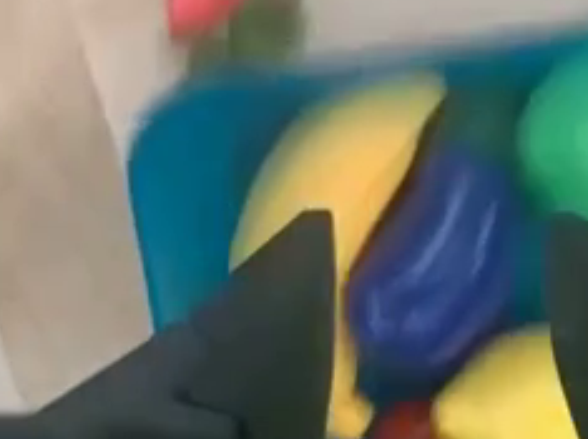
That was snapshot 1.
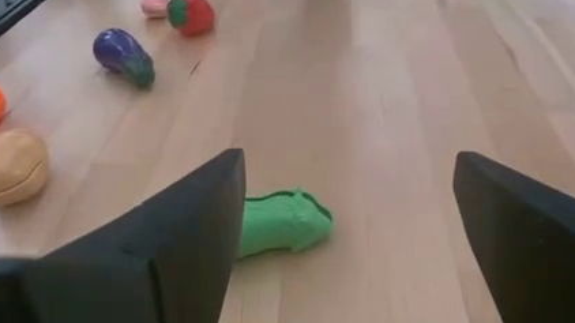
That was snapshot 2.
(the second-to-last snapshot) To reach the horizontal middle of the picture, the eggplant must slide left.
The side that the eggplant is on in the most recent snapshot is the left.
